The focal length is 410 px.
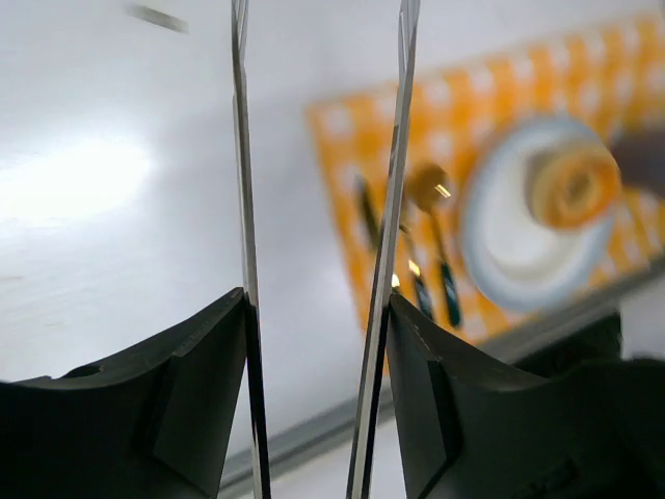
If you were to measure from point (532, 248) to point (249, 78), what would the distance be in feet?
1.172

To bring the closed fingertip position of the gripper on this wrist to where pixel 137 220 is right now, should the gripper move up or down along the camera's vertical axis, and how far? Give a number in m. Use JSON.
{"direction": "up", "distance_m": 0.043}

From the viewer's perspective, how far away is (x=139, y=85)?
0.308m

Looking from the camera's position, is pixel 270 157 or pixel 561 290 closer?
pixel 270 157

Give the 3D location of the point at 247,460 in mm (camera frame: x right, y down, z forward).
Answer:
(-85, 208, 408)

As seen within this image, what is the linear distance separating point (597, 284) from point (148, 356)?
570 millimetres

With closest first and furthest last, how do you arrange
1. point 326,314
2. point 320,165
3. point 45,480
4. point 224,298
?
point 45,480, point 224,298, point 320,165, point 326,314

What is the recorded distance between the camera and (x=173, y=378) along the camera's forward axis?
0.269ft

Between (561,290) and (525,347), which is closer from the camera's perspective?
(561,290)

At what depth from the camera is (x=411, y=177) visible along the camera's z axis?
40.0cm

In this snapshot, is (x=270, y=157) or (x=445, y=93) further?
(x=445, y=93)

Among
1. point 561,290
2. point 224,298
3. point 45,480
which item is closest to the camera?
point 45,480

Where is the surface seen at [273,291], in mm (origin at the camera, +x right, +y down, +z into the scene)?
(-55, 36, 380)

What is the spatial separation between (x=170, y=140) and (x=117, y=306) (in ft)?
0.466

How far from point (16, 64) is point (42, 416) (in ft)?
1.086

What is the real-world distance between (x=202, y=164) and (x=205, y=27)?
0.105 m

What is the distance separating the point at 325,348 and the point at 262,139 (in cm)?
21.0

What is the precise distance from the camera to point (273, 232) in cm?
36.8

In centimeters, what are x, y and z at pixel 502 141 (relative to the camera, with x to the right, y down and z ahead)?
(17.3, -11.3, 41.4)

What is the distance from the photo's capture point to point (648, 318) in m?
0.583

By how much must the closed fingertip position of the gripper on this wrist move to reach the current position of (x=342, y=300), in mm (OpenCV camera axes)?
(16, 31, 258)

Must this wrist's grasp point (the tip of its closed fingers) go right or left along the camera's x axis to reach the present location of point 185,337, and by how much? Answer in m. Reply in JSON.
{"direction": "left", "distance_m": 0.029}

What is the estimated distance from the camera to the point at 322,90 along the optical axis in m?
0.357

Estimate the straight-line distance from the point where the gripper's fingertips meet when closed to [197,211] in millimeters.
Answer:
226

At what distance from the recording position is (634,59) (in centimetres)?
46.9

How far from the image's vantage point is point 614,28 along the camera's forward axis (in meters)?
0.456

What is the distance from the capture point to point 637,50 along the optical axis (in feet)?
1.536
